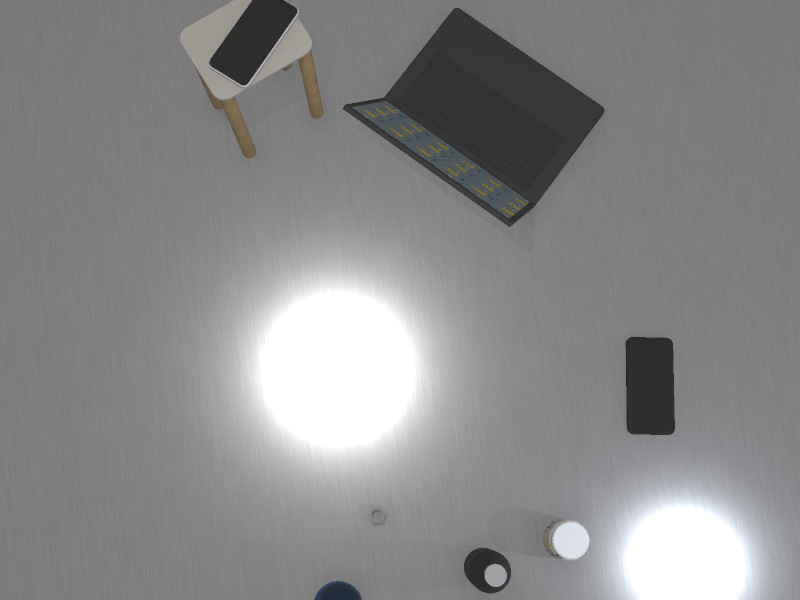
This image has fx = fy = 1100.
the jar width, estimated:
0.07 metres
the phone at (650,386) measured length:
0.16 metres
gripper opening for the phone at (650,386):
0.08 metres
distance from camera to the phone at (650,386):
1.77 metres
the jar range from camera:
1.64 metres
